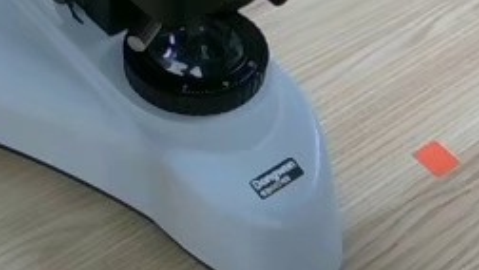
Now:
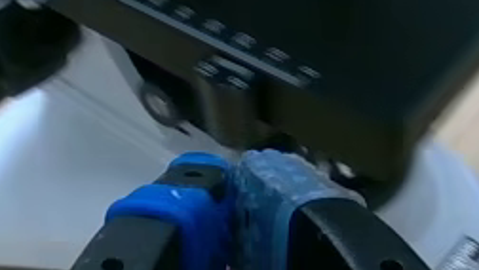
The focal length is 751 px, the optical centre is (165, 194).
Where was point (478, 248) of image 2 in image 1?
[295, 167]
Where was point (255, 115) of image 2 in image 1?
out of view
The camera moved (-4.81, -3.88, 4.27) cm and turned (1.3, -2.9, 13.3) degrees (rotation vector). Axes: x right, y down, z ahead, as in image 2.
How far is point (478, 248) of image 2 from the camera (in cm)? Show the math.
Same point in image 1: (295, 167)
Lens distortion: small
With the camera's turn undone = (295, 167) rotated by (-1.3, 2.9, -13.3) degrees = (326, 150)
Shift in x = 326 - 478 = -152 px
Pixels from centre = 326 - 165 = 161 px
Depth = (focal length · move right - pixels from centre · move ahead) / shift = (751 · (-4.81) - 161 · 4.27) / (-152) = (-3612.31 - 687.47) / (-152) = -4299.78 / (-152) = 28.3 cm
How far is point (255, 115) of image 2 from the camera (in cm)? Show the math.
Same point in image 1: out of view, so can't triangulate
Depth by eye ≈ 18.3 cm
